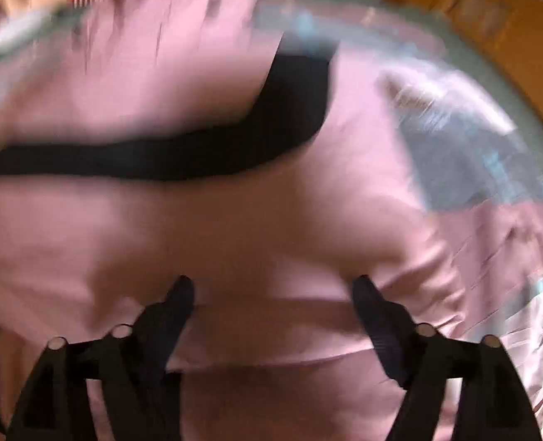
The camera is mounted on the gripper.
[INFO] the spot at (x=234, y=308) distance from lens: 10.9 centimeters
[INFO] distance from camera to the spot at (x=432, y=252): 12.6 centimeters
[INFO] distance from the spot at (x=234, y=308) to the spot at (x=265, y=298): 1.4 centimeters
